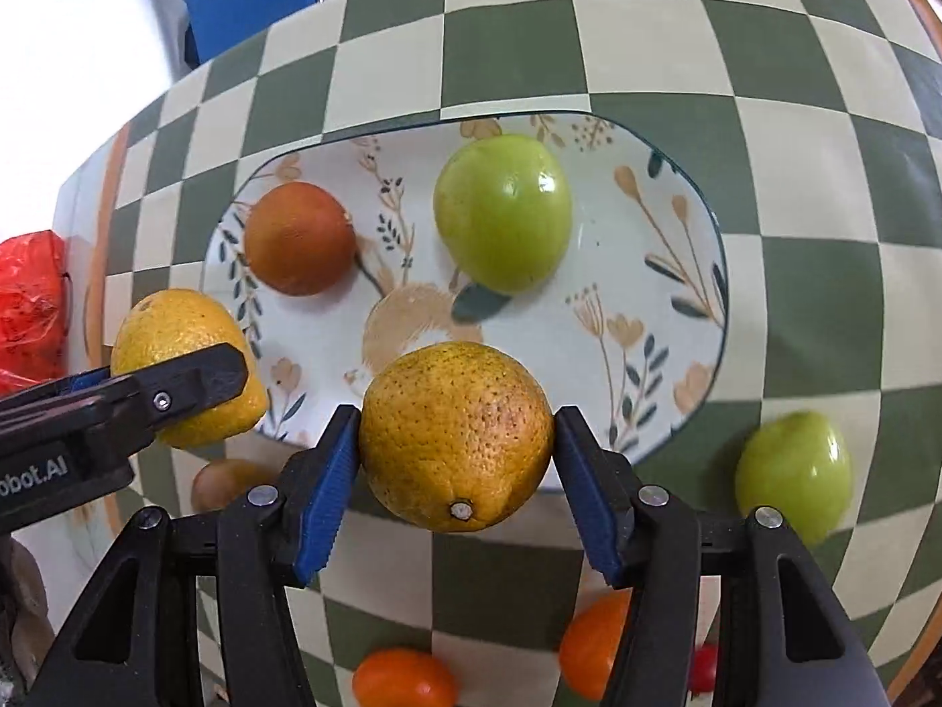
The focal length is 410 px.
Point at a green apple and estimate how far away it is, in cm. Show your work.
Position in the image: (503, 211)
Edges: (471, 142), (540, 281)
Apparent size = √((540 - 471)² + (281 - 142)²) = 155 px
Physical size ≈ 5.6 cm
Depth = focal length × physical size / apparent size = 410 × 5.6 / 155 = 14.8 cm
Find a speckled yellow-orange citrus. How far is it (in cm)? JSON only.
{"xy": [456, 436], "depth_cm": 9.2}
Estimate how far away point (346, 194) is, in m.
0.21
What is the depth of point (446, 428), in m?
0.09
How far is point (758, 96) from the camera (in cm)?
14.8
